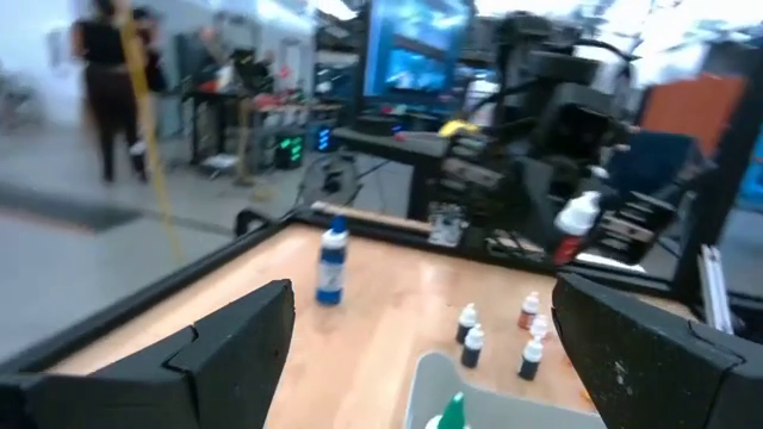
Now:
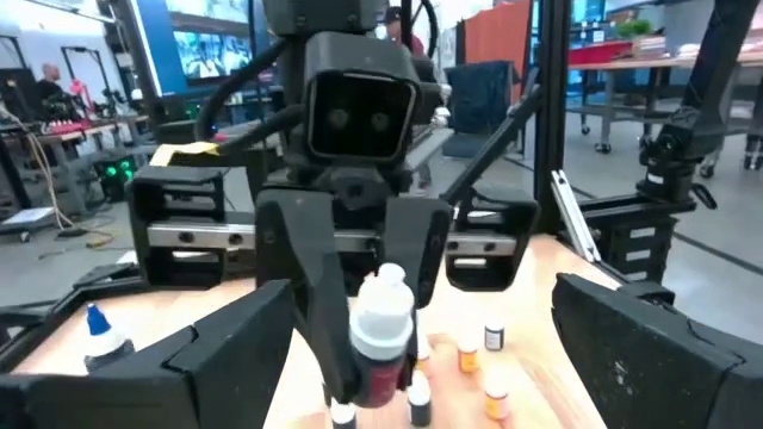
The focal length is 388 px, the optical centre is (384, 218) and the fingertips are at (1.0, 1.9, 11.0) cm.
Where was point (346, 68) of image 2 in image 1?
[580, 103]
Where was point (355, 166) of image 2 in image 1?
[566, 157]
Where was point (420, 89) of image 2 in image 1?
[614, 125]
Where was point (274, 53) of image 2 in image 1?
[526, 85]
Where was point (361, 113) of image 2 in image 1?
[579, 131]
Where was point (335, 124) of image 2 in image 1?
[563, 132]
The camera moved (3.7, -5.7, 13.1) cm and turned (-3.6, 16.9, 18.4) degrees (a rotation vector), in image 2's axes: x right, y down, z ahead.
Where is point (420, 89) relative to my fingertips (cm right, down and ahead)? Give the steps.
Match in image 1: (614, 125)
Lens distortion: small, but the shift is too small to rely on once the turn is undone
Depth ~ 16.5 cm
Right of the camera = (x - centre x) * depth / focal length = (420 - 384) * 16.5 / 388 = 1.5 cm
Down from the camera = (y - centre y) * depth / focal length = (89 - 218) * 16.5 / 388 = -5.5 cm
Offset = (right, down, depth) - fingertips = (1.5, -5.5, 16.5) - (1.0, 1.9, 11.0) = (0.5, -7.4, 5.5) cm
Between the fingers? no
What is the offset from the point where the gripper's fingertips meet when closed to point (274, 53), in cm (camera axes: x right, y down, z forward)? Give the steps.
Match in image 1: (526, 85)
Lens distortion: small
Without the rotation = (526, 85) rotated by (3.6, -16.9, -18.4) degrees = (358, 44)
Disparity in x = 358 - 274 = 84 px
Pixels from centre = 358 - 384 = -26 px
Depth = (focal length * move right - pixels from centre * move ahead) / disparity = (388 * 3.7 - (-26) * 13.1) / 84 = (1435.6 - (-340.6)) / 84 = 1776.2 / 84 = 21.1 cm
Right of the camera = (x - centre x) * depth / focal length = (274 - 384) * 21.1 / 388 = -6.0 cm
Down from the camera = (y - centre y) * depth / focal length = (53 - 218) * 21.1 / 388 = -9.0 cm
Offset = (right, down, depth) - fingertips = (-6.0, -9.0, 21.1) - (1.0, 1.9, 11.0) = (-7.0, -10.9, 10.1) cm
Between the fingers? no
